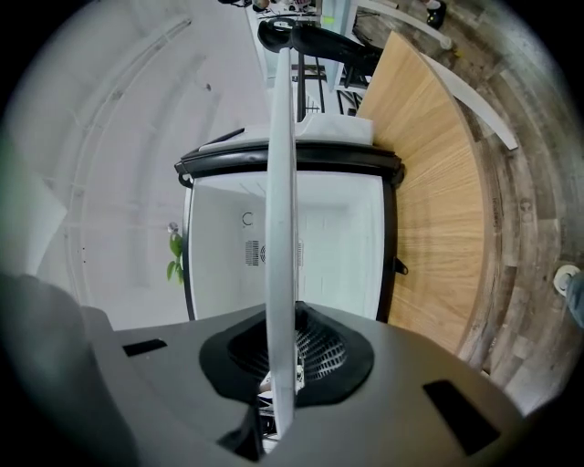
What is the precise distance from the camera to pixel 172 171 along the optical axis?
2.03m

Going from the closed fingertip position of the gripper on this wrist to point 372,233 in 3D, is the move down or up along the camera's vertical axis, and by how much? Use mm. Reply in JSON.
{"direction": "up", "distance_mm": 53}

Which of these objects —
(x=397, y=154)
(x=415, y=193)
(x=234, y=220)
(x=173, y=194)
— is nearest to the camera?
(x=415, y=193)

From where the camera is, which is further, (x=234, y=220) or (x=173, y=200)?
(x=173, y=200)

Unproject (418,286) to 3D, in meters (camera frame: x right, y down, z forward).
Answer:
(0.216, 0.092, 0.183)

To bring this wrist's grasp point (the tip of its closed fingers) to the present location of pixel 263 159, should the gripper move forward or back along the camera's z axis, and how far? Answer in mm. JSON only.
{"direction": "forward", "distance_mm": 121}

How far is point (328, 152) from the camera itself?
0.706 feet

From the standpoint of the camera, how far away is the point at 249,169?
0.25m

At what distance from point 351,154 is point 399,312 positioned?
32.2 centimetres

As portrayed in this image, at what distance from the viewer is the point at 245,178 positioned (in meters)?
0.27

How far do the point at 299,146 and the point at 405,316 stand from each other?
0.37 m

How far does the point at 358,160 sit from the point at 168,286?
3.04 metres

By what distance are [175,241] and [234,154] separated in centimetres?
33.1

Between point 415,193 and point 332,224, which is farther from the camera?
point 332,224

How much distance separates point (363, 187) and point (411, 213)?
0.12m

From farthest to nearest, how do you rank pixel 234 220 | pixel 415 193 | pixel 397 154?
1. pixel 234 220
2. pixel 397 154
3. pixel 415 193

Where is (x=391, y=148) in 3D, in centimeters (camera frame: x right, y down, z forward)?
(22.2, -19.4, 24.5)

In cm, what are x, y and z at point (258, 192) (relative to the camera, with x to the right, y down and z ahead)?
(-9.2, -10.7, 34.9)

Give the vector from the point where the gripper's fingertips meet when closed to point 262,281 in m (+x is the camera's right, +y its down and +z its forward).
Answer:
(-0.100, 0.110, 0.347)

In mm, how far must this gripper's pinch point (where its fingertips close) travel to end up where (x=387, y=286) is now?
240

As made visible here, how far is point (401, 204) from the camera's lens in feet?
0.78

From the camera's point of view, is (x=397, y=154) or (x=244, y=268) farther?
(x=244, y=268)

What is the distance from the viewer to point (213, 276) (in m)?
0.33

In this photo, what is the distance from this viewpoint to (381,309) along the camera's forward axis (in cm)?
23.5

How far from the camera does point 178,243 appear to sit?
1.177 feet

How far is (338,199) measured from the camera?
368mm

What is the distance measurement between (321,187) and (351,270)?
0.26m
